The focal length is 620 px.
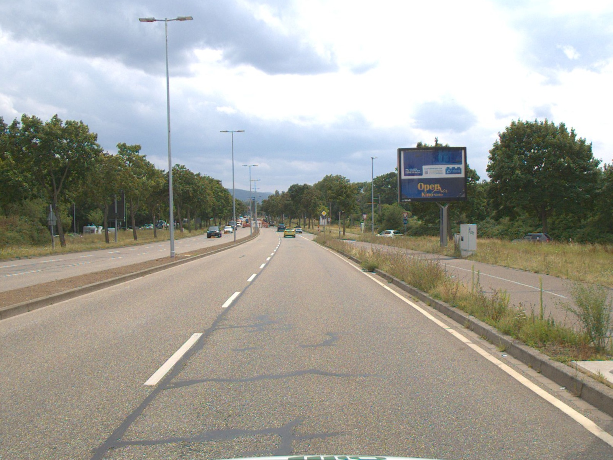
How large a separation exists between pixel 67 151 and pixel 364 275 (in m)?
34.7

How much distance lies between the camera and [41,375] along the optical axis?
6254 millimetres

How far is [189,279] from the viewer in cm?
1748

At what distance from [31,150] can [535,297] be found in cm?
4688

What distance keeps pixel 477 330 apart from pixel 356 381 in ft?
12.5

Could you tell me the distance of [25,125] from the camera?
47168 mm

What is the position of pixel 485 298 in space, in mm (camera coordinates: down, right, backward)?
(1169, 3231, -11163)

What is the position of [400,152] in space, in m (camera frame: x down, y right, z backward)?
(-4.02, 5.15, -33.71)

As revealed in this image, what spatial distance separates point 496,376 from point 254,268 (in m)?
16.1

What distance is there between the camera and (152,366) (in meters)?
6.66

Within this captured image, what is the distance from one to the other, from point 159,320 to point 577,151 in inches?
2263

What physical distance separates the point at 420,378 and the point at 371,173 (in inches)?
2382

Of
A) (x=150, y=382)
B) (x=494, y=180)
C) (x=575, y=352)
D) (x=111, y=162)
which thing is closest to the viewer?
(x=150, y=382)

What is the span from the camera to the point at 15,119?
48347 mm

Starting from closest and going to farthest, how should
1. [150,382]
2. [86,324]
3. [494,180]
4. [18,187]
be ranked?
1. [150,382]
2. [86,324]
3. [18,187]
4. [494,180]

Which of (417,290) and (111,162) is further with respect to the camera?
(111,162)

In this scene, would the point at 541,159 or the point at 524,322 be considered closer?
the point at 524,322

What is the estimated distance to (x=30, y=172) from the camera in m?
46.7

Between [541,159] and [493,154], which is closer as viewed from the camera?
[541,159]

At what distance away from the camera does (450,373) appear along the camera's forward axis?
6.49 metres

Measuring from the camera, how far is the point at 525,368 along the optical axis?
22.5 ft

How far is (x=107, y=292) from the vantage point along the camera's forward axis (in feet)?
46.0

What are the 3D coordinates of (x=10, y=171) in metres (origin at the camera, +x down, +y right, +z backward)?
(-4.05, -21.41, -44.64)
